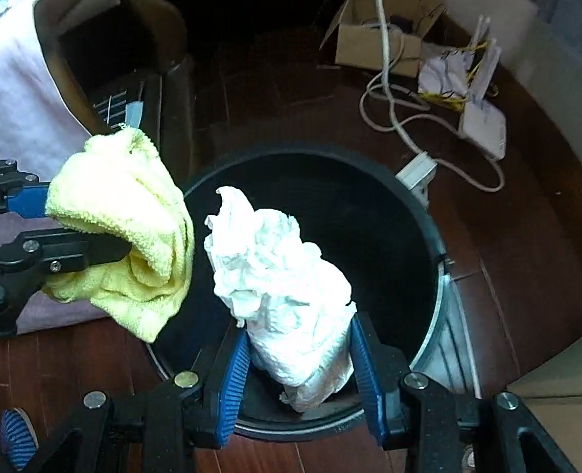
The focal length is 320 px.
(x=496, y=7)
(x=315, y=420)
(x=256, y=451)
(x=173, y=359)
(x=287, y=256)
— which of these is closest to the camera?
(x=287, y=256)

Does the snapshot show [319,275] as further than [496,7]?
No

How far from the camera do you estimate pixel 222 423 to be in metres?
0.066

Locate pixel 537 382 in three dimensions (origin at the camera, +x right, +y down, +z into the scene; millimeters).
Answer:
(346, 205, 303)

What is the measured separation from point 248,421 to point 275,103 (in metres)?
0.616

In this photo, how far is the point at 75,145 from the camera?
176mm

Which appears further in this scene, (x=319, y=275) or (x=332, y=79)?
(x=332, y=79)

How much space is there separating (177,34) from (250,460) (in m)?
0.799

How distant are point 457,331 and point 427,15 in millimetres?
734

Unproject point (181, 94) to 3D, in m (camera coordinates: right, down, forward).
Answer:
(-0.221, -0.284, 0.556)

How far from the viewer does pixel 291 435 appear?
16.8 centimetres

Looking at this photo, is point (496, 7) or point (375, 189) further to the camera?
point (496, 7)

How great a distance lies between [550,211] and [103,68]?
1.070 m

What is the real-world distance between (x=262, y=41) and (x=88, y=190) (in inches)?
33.08

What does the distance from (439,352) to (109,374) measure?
0.527m

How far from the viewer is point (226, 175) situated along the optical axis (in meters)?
0.275

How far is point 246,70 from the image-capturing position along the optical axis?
0.695 meters

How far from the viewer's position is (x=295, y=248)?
0.318 ft

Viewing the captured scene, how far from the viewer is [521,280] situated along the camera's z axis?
0.433 meters

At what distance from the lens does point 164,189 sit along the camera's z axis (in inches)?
4.56

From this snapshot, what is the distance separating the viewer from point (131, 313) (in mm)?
125

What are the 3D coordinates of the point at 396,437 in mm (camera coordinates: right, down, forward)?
(25, 48, 60)

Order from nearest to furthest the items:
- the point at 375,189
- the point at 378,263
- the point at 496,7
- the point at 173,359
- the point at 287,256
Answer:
the point at 287,256, the point at 173,359, the point at 375,189, the point at 378,263, the point at 496,7
